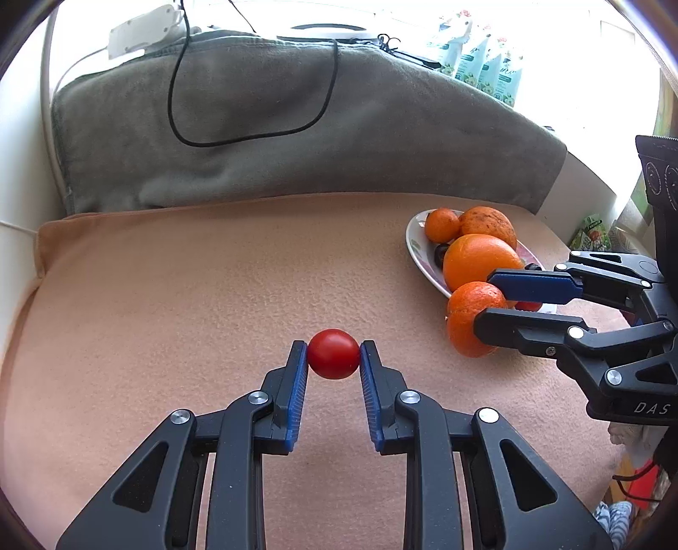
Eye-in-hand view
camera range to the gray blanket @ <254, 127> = 21.6cm
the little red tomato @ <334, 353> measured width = 2.4cm
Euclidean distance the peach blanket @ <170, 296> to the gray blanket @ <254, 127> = 17.7cm
